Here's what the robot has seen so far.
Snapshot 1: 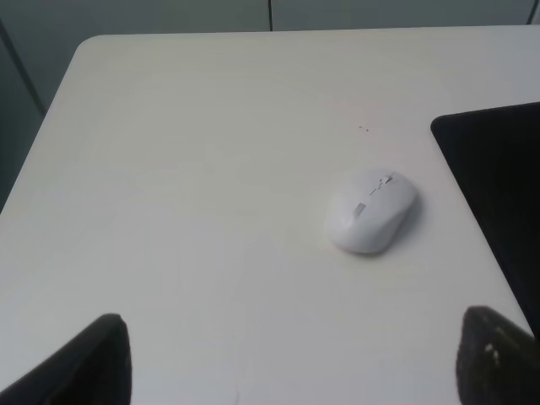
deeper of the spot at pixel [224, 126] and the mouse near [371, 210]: The spot at pixel [224, 126]
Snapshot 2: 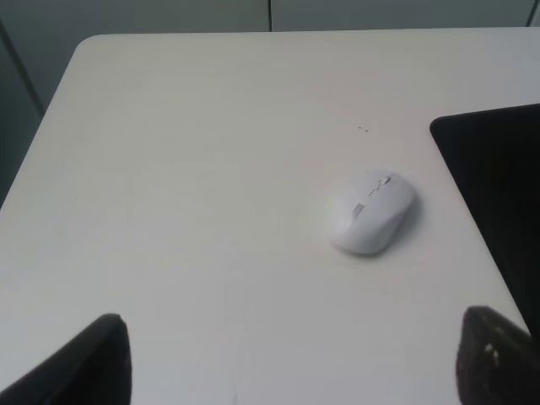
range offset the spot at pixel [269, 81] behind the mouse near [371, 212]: 151 millimetres
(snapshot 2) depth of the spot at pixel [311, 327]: 408 millimetres
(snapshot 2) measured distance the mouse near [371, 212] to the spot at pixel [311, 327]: 120 millimetres
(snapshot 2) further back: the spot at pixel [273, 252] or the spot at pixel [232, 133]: The spot at pixel [232, 133]
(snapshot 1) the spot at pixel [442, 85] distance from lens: 596 millimetres
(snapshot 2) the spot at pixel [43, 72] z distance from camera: 843 millimetres
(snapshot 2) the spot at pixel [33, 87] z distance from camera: 870 millimetres
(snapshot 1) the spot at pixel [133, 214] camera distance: 488 millimetres
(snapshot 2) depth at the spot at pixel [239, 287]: 433 millimetres
